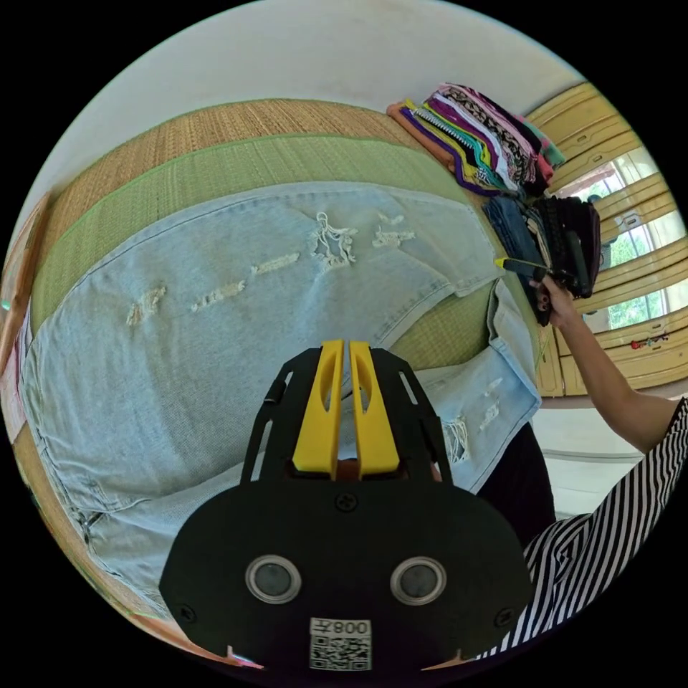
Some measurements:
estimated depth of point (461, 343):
29.9 centimeters
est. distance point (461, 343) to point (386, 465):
29.8 centimeters
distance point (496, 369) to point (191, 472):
46.8 centimeters
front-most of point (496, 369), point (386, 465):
point (386, 465)
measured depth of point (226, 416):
16.9 centimeters
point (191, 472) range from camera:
14.4 centimeters
